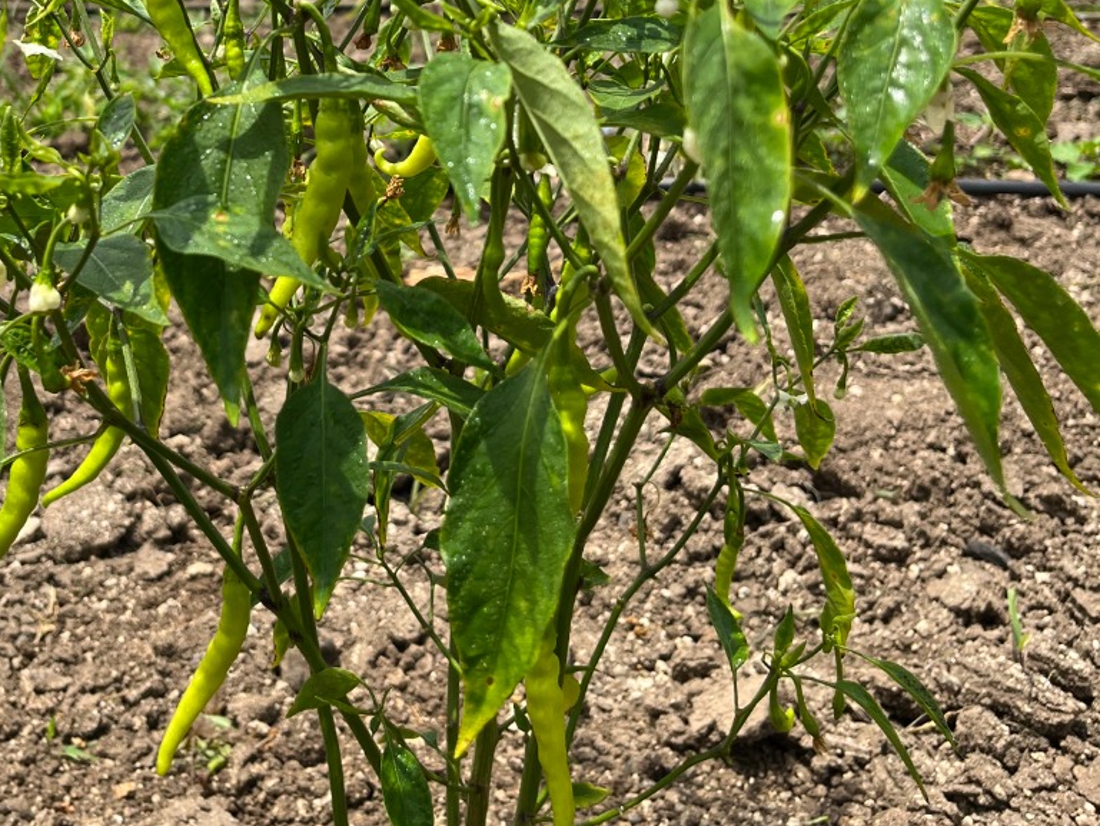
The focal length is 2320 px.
[request] How broad is the green leaf located at (504,538)? Reply in plain English.
[reply] The green leaf located at (504,538) has a width of 30 mm.
[request] What length does the green leaf located at (504,538) have? Reply in plain English.
[reply] The maximum extent of the green leaf located at (504,538) is roughly 93 mm.
[request] Can you tell me whether the green chili pepper located at (552,746) or the green leaf located at (504,538) is closer to the camera? Reply in plain English.
[reply] Of the two, the green chili pepper located at (552,746) and the green leaf located at (504,538), the one nearest the camera is the green leaf.
